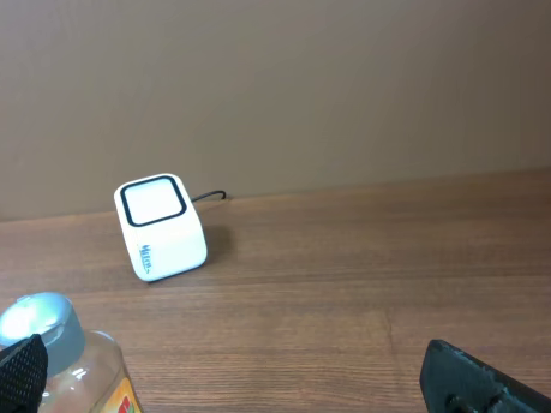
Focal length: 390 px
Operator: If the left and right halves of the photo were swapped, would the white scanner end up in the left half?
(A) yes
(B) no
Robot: B
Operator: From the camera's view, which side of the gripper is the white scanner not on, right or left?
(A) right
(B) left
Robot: A
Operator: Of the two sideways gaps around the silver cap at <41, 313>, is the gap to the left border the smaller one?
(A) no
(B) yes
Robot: B
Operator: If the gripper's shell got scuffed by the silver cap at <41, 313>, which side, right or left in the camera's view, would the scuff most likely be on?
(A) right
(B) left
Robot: B
